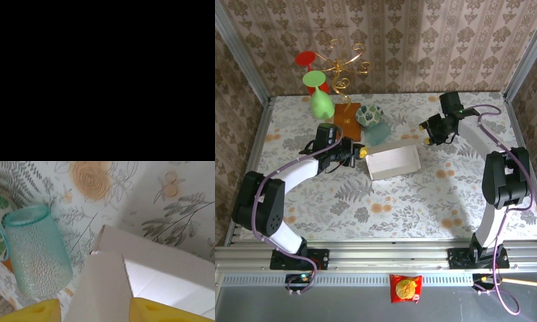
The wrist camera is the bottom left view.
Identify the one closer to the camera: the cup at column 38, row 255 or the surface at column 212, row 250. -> The surface at column 212, row 250
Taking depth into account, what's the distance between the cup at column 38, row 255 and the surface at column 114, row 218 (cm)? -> 10 centimetres
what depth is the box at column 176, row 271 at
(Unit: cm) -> 15 centimetres
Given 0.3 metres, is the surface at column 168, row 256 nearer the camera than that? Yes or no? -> Yes
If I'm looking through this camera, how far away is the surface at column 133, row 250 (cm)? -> 15 centimetres
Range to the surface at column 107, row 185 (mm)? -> 193 millimetres
